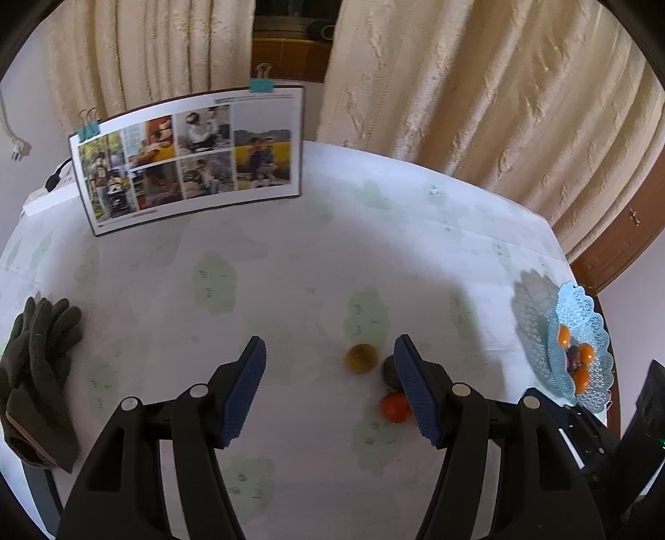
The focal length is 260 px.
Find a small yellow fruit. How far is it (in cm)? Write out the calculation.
Position in the image: (361, 359)
Edge pixels: (345, 363), (378, 353)
Apparent span = √((378 - 345)² + (363 - 353)²) = 34 px
True span ≈ 2.9 cm
Depth = focal length · true span / apparent span = 260 · 2.9 / 34 = 22.2 cm
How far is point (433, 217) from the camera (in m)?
0.348
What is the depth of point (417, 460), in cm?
17.4
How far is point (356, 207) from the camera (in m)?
0.327
